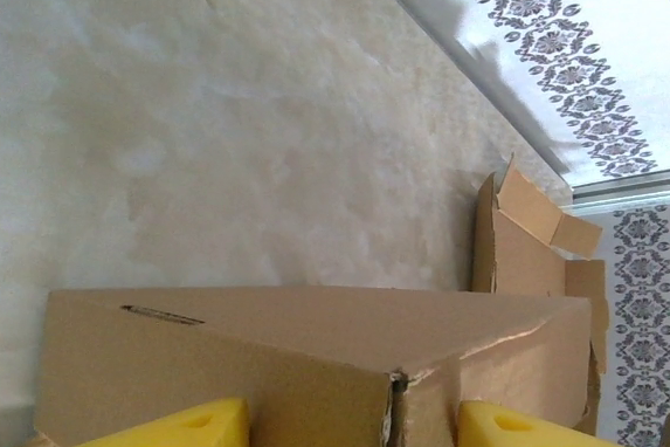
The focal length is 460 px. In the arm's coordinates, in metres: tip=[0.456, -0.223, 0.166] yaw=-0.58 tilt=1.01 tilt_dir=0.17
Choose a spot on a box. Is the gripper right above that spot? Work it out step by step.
Box: at (333, 345)
Going straight down, the gripper lands at: (352, 423)
Error right in the picture ≈ -0.003 m
Error up in the picture ≈ 0.015 m
Picture right, in the arm's axes = (cos(yaw), sin(yaw)) = (cos(-0.58), sin(-0.58)) = (0.836, -0.548)
Picture up, in the arm's axes = (-sin(yaw), cos(yaw)) = (0.548, 0.836)
Move = error right × picture right + error up × picture up = -0.003 × (0.836, -0.548) + 0.015 × (0.548, 0.836) = (0.006, 0.014) m
New position = tip + move = (0.456, -0.223) + (0.006, 0.014) = (0.462, -0.209) m
Length of the move = √(0.006² + 0.014²) = 0.015 m
Lined up (within 0.02 m)? 0.015 < 0.02, so yes
